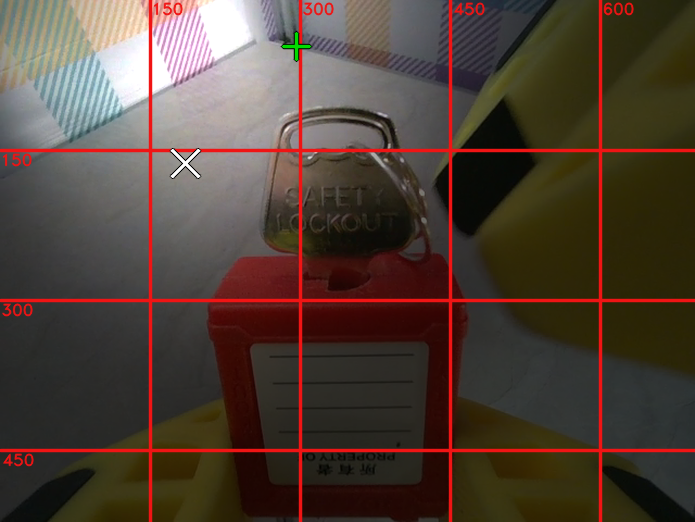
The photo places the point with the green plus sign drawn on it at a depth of 77.5 cm.
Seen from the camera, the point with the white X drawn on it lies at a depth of 50.2 cm.
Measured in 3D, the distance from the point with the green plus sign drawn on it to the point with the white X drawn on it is 40.3 cm.
